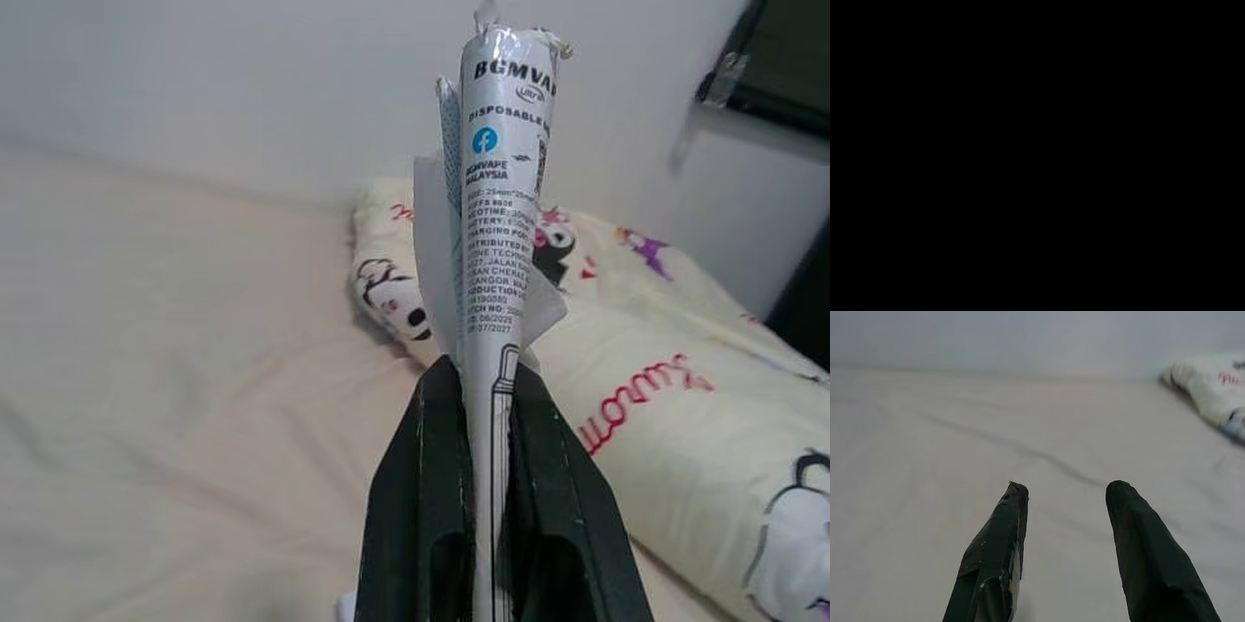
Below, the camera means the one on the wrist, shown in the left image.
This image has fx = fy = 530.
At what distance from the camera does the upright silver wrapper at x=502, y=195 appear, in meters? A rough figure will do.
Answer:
0.09 meters.
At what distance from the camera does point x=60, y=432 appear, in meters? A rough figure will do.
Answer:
0.34 meters.
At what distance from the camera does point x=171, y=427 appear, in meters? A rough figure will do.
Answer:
0.37 meters.
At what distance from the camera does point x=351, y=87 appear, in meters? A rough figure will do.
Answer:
0.82 meters.
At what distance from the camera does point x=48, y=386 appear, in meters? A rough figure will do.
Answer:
0.38 meters.
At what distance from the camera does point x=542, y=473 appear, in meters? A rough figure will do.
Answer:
0.07 meters.
